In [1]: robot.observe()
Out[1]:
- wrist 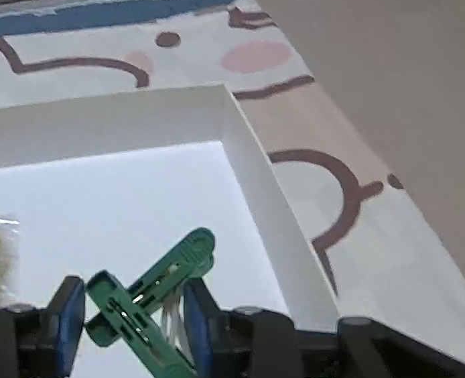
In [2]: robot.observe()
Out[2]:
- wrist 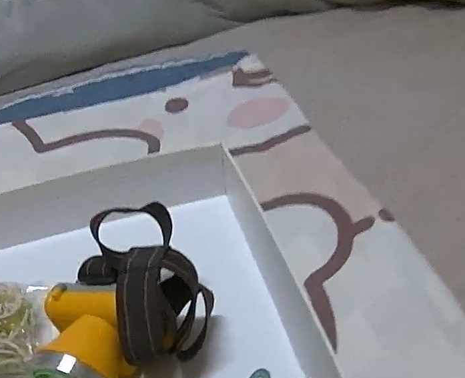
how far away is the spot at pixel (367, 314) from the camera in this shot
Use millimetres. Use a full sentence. The spot at pixel (367, 314) appears at a camera distance of 293 mm.
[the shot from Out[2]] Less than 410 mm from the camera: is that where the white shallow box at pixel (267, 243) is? Yes
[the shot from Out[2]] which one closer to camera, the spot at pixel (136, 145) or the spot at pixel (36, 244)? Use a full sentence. Of the two, the spot at pixel (136, 145) and the spot at pixel (36, 244), the one nearest the camera is the spot at pixel (36, 244).
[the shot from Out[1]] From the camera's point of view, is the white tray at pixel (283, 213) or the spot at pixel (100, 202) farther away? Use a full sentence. Checking the spot at pixel (100, 202) against the white tray at pixel (283, 213), the farther from the camera turns out to be the spot at pixel (100, 202).
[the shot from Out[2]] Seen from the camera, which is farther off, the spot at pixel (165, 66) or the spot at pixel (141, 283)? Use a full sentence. Of the two, the spot at pixel (165, 66) and the spot at pixel (141, 283), the farther is the spot at pixel (165, 66).
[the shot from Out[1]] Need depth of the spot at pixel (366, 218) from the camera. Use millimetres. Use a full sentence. The depth of the spot at pixel (366, 218) is 311 mm.
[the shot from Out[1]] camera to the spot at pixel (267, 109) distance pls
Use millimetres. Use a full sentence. The depth of the spot at pixel (267, 109) is 396 mm.
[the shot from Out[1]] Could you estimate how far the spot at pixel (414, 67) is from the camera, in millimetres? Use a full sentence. The distance from the camera to the spot at pixel (414, 67) is 508 mm.
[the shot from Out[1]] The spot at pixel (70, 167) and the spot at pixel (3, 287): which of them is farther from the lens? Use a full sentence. Depth comparison of the spot at pixel (70, 167) and the spot at pixel (3, 287): the farther is the spot at pixel (70, 167).
